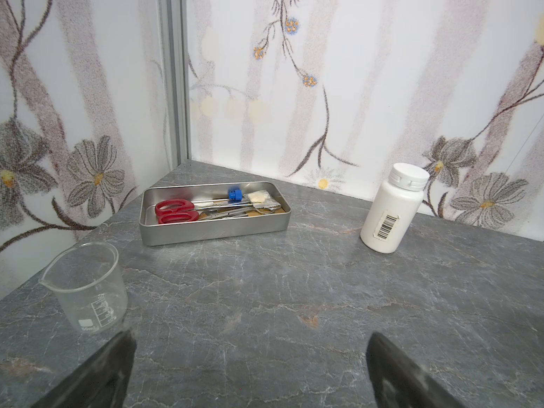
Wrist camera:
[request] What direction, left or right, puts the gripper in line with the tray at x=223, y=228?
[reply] The side of the gripper that the tray at x=223, y=228 is on is the left.
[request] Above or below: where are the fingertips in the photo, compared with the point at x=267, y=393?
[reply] In the photo, the fingertips are above the point at x=267, y=393.
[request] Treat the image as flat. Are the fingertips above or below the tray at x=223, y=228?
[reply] The fingertips appear below the tray at x=223, y=228 in the image.
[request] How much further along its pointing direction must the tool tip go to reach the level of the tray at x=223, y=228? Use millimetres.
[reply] Looking down the gripper's axis, the fingertips are behind the tray at x=223, y=228 by 201mm.
